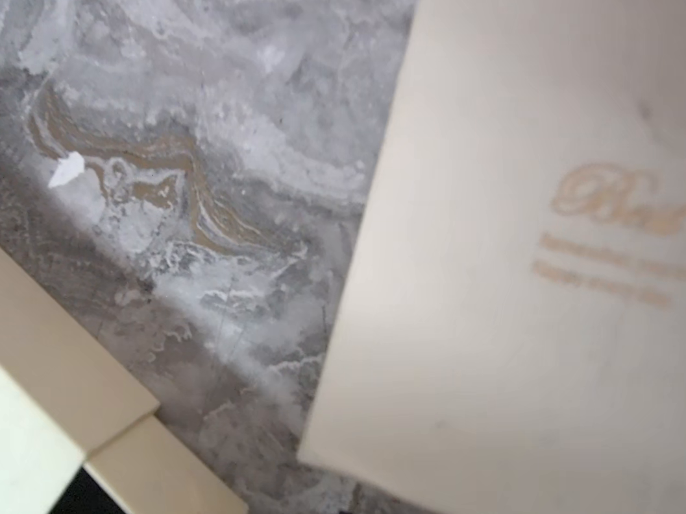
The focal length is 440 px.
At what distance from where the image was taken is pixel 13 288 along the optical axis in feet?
0.33

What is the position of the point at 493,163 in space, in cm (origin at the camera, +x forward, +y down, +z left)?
(7.5, -1.3, -2.2)

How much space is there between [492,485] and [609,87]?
5.8cm

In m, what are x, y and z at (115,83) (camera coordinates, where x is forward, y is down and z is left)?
(0.113, -0.045, 0.063)

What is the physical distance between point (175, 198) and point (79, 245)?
3.2 centimetres

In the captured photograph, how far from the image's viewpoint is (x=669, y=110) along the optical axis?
2.96 inches

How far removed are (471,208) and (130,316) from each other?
88 mm

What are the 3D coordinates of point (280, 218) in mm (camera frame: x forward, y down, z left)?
(111, -9, 17)

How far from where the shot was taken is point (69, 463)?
7.3 centimetres

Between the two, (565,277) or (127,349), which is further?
(127,349)

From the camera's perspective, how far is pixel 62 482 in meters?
0.07

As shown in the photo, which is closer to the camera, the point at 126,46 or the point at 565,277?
the point at 565,277

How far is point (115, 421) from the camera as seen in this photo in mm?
89

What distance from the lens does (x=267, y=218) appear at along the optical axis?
0.11 meters

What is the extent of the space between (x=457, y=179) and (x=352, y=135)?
0.04 metres

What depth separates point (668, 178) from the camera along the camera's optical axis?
0.07m

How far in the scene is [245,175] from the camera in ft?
0.37

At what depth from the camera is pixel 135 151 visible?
0.369 ft

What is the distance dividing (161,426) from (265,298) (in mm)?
43

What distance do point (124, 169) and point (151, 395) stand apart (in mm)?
59

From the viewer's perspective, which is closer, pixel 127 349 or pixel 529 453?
pixel 529 453
